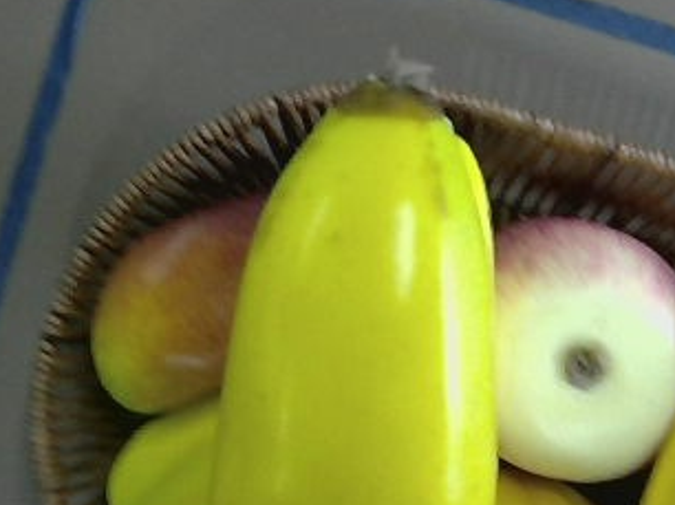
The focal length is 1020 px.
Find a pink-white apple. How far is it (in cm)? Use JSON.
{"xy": [601, 338], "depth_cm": 29.7}
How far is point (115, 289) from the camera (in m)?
0.330
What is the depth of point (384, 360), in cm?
15.0
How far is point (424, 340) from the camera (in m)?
0.151
